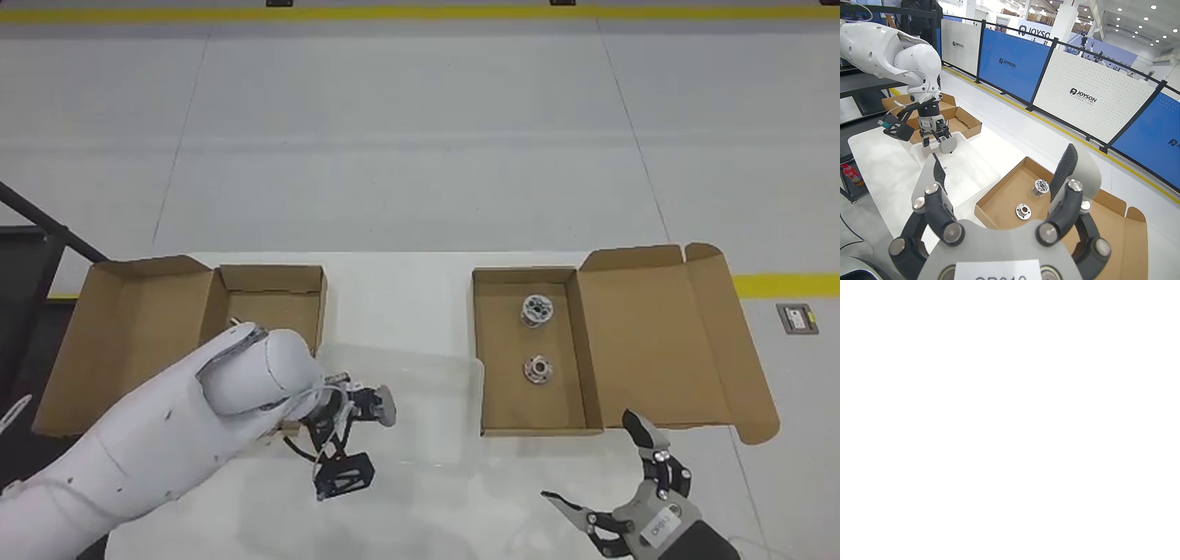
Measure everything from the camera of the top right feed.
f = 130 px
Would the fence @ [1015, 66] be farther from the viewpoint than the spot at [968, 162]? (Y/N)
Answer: Y
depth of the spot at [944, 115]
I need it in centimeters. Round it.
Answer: Depth: 73 cm.
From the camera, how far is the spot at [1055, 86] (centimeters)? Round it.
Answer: Somewhere near 185 cm.
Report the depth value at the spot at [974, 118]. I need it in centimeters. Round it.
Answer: Maybe 69 cm.
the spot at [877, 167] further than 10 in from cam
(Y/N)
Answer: Y
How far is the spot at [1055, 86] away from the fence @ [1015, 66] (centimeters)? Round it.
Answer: ~78 cm
